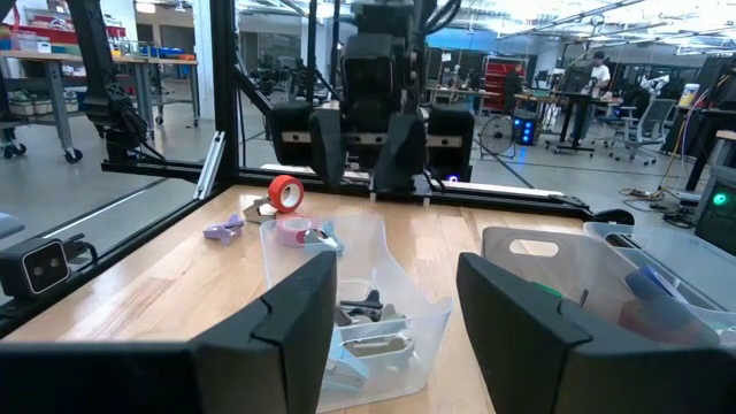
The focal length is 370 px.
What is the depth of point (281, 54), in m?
4.106
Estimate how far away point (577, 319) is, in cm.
6.6
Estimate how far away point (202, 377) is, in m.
0.037
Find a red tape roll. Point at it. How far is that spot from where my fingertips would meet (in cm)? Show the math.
Where the fingertips would meet: pixel (402, 271), depth ≈ 10.9 cm
Red tape roll: pixel (284, 188), depth ≈ 63.6 cm
Ahead = object depth − fingertip depth = 63.6 − 10.9 = 52.7 cm
Right of the fingertips ≈ -14.9 cm
Down from the fingertips ≈ -5.2 cm
Straight-line distance = √(ahead² + right² + down²) = √(52.7² + (-14.9)² + (-5.2)²) = 55.0 cm
